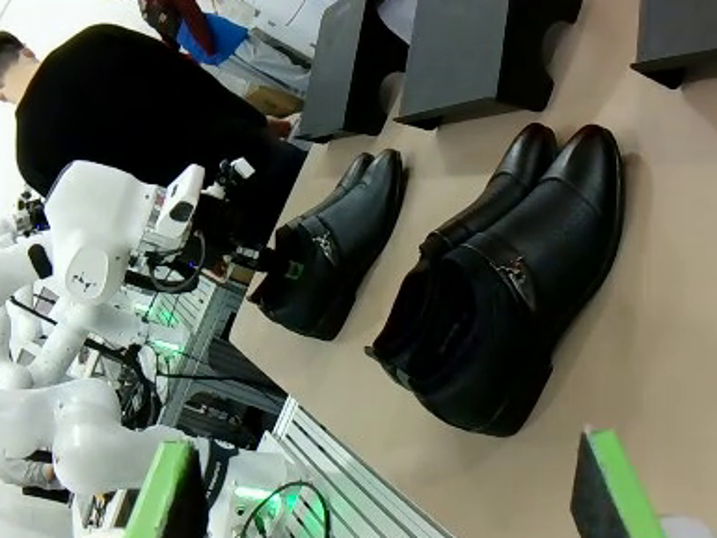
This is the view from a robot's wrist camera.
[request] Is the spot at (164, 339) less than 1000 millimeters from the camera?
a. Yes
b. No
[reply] b. No
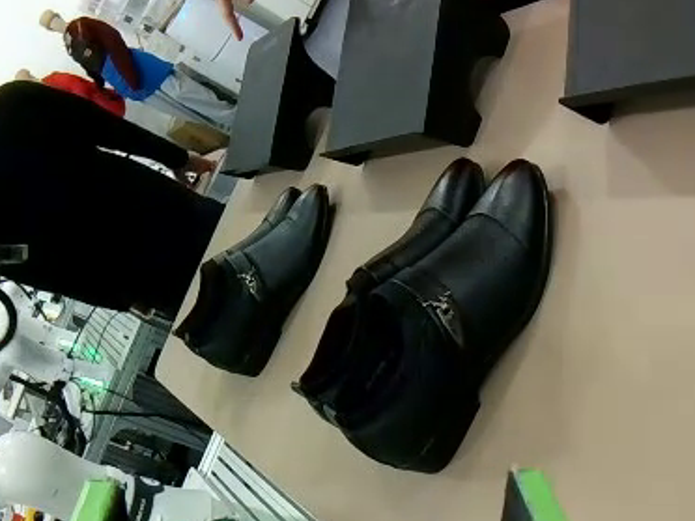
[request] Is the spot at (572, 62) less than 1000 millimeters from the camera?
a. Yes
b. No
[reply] a. Yes
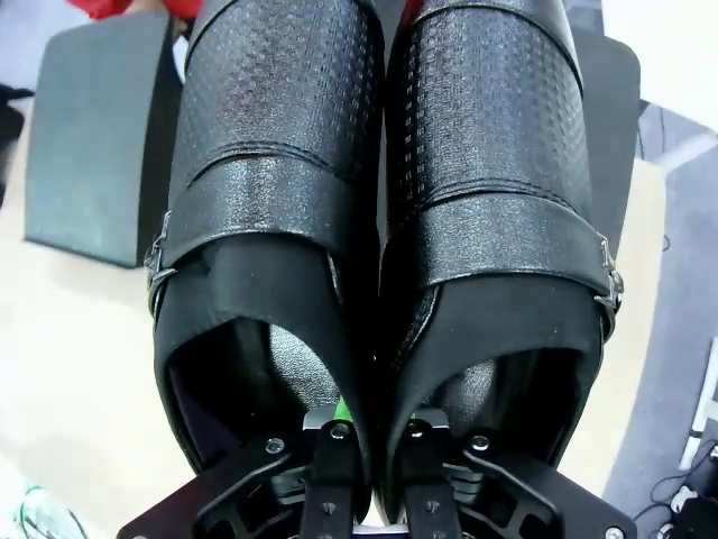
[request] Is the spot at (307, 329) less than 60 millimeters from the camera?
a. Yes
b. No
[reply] b. No
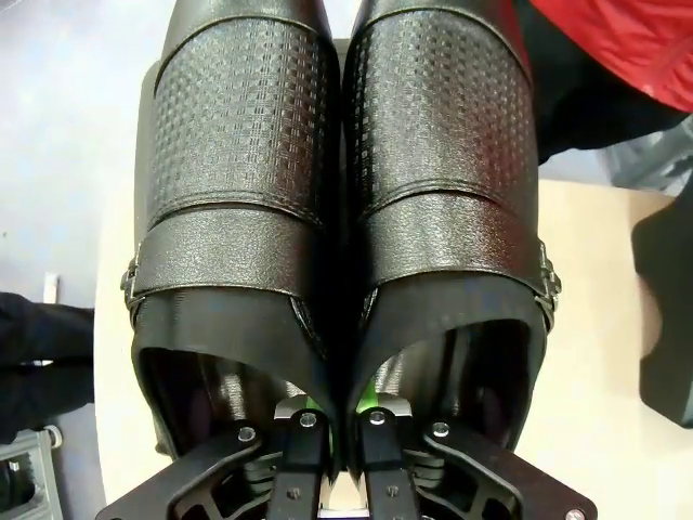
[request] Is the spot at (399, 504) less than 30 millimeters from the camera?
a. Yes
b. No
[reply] b. No
